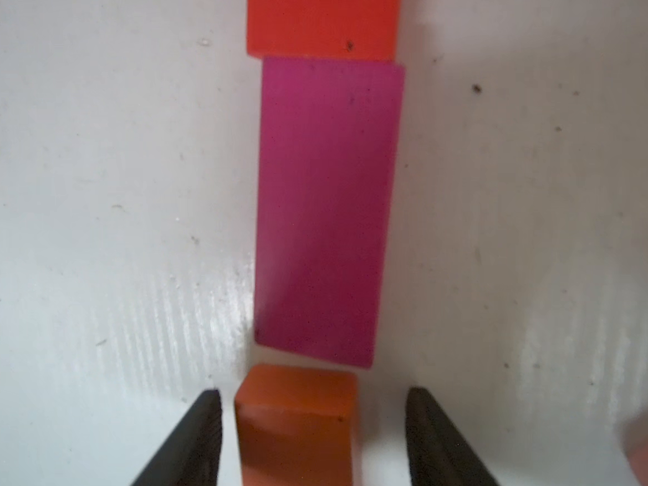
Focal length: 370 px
Relative to where the jaws point in the wrist view, the magenta stem block at [324, 209] is 49 mm up.
The range from the camera to the magenta stem block at [324, 209] is 85 mm.
I can touch the orange block at [295, 451] with my fingertips by moving 4 mm to the left, 2 mm down and 7 mm back.
The left-right offset of the magenta stem block at [324, 209] with respect to the end effector is 3 mm to the right.
